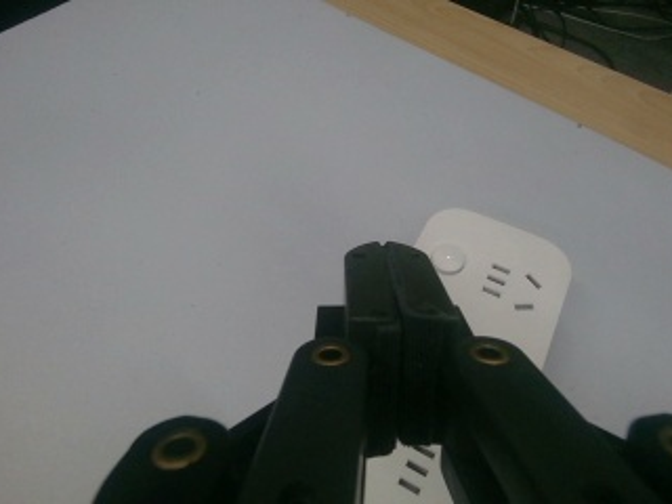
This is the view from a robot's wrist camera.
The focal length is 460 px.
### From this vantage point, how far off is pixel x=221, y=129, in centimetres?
About 30.3 centimetres

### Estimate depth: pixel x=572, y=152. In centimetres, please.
About 28.0 centimetres

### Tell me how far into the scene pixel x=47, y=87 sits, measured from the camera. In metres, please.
About 0.333 metres

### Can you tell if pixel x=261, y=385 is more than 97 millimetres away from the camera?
Yes

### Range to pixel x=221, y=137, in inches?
About 11.8 inches

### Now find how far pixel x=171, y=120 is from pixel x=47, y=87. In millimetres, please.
About 109 millimetres

